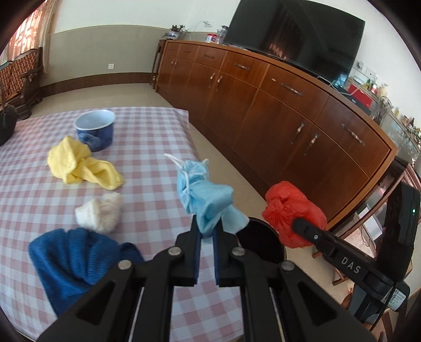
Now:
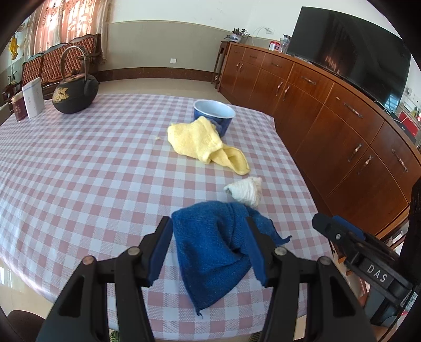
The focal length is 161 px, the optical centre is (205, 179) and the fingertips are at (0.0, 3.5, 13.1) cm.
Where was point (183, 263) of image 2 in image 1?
[46, 288]
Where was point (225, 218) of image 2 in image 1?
[58, 249]
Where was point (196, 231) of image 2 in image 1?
[42, 260]
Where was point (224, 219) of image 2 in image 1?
[57, 250]
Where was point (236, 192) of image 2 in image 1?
[79, 217]
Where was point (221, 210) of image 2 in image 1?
[56, 240]
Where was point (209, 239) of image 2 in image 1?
[50, 268]
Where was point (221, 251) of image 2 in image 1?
[64, 281]
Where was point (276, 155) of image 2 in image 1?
[169, 156]
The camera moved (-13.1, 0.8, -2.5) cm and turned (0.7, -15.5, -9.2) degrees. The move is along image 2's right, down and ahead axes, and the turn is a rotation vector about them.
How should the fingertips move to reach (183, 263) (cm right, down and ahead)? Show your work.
Match in image 1: (46, 288)
Lens distortion: too large to triangulate
Depth ≈ 13.2 cm
Right of the camera ≈ -2.0 cm
Down from the camera ≈ 7.7 cm
From the fingertips = (right, down, depth) − fingertips = (-2.0, 7.7, 13.2) − (0.0, 3.5, 13.1) = (-2.0, 4.2, 0.1) cm
Would the fingertips close on that exact spot? no
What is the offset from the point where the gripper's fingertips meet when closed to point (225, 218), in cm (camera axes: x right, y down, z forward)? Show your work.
Match in image 1: (58, 249)
Lens distortion: too large to triangulate
Depth ≈ 14.4 cm
Right of the camera = (x − centre x) × depth ÷ focal length = (225 − 205) × 14.4 ÷ 161 = 1.8 cm
Down from the camera = (y − centre y) × depth ÷ focal length = (218 − 179) × 14.4 ÷ 161 = 3.5 cm
From the fingertips = (right, down, depth) − fingertips = (1.8, 3.5, 14.4) − (0.0, 3.5, 13.1) = (1.8, 0.0, 1.3) cm
Would the fingertips close on that exact spot? maybe
